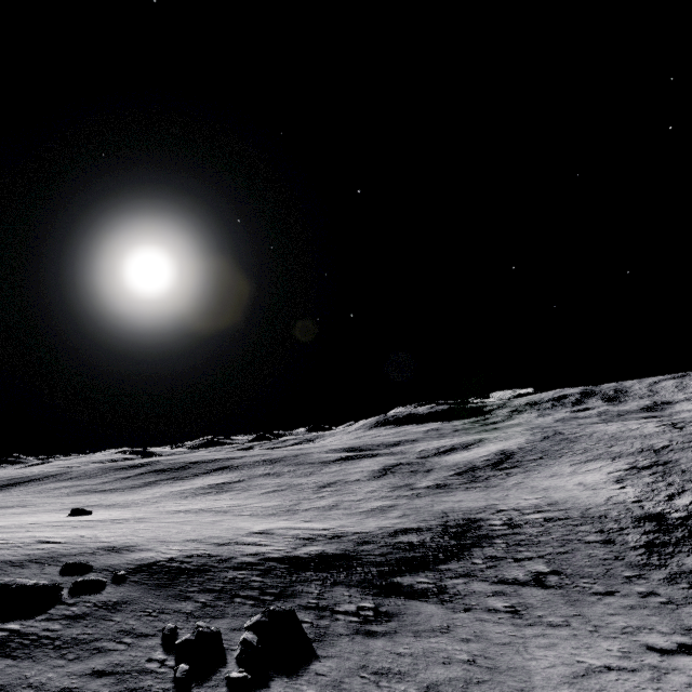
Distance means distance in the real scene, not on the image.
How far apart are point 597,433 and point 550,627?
64.3 meters

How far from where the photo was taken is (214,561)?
58.0 ft

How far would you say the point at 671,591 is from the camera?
1638cm

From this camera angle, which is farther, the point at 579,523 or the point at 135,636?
the point at 579,523

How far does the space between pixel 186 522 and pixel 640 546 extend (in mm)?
31175

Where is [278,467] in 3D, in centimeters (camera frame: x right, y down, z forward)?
(-1472, 2650, 7538)

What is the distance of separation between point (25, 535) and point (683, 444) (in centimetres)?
6811

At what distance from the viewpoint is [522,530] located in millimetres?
25250

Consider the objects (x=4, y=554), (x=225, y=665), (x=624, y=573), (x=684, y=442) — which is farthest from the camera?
(x=684, y=442)

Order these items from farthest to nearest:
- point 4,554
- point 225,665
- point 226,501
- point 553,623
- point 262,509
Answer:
point 226,501 → point 262,509 → point 4,554 → point 553,623 → point 225,665

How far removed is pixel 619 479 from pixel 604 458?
11428 millimetres

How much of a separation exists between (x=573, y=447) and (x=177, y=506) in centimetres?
5831

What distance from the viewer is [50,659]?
30.2ft

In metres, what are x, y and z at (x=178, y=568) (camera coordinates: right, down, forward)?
(-7.88, 10.49, 16.33)

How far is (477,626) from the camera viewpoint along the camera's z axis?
44.9 feet

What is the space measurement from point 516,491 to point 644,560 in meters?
18.0

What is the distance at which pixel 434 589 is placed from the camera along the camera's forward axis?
16.8m

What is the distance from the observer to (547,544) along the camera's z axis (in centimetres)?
2252

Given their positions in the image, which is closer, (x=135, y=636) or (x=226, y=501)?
(x=135, y=636)

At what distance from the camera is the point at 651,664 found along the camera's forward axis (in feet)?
37.9

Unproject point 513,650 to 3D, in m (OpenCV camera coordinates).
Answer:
(5.89, 10.73, 12.20)

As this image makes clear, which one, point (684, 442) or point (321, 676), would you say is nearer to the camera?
point (321, 676)

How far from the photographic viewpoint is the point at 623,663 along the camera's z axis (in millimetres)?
11578
